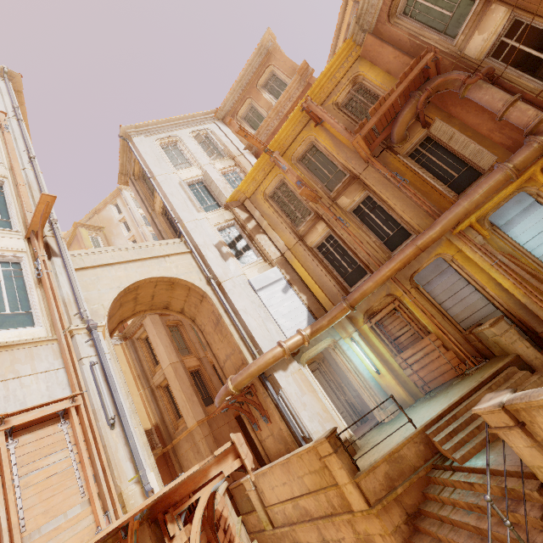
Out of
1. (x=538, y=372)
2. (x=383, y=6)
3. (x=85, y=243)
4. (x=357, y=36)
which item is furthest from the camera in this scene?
(x=85, y=243)

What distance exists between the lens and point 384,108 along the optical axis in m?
9.29

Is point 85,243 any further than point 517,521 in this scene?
Yes

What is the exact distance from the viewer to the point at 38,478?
525cm

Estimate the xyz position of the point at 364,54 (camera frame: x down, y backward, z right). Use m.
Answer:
(-9.11, -11.41, 3.90)

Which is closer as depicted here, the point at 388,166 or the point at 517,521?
the point at 517,521

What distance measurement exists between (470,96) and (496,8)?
2289mm

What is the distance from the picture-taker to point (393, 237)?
11.0 m

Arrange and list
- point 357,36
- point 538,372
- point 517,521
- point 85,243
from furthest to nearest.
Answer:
point 85,243 > point 357,36 > point 538,372 > point 517,521

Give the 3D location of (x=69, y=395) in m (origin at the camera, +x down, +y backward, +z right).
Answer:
(2.83, -6.18, -4.59)

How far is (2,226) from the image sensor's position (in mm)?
8883

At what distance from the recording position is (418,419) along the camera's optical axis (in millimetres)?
8008

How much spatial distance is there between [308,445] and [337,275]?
6.64 m

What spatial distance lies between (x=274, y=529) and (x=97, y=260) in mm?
11973

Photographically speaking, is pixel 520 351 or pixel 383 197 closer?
pixel 520 351

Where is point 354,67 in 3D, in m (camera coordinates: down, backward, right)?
(-8.80, -11.70, 3.57)

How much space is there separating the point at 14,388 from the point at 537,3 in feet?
52.6

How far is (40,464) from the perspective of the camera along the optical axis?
5.39m

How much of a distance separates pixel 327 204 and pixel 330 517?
35.9ft

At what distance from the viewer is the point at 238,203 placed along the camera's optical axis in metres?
14.7

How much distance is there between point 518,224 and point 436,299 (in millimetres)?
3389

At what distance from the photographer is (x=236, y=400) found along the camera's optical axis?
10.3m

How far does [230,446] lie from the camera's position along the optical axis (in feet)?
16.0
